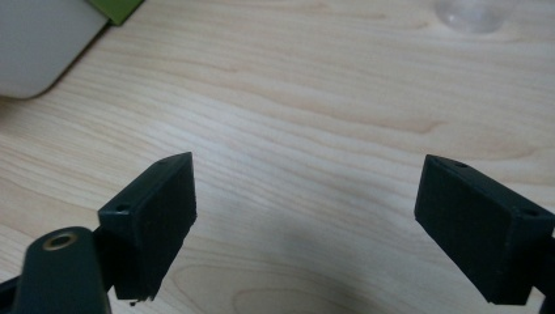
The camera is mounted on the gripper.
Query: Is the spot at (385, 298) less than 3 inches from the camera? Yes or no?
Result: No.
Query: Is the white container seen at (39, 45) less than 3 inches from the camera? Yes or no?
Result: No.
Query: Is the spot at (386, 186) less than 4 inches from the camera? Yes or no?
Result: No.
Query: Is the spot at (381, 102) less than 10 inches from the camera? Yes or no?
Result: Yes.
Query: Is the spot at (435, 122) less than 10 inches from the camera? Yes or no?
Result: Yes.
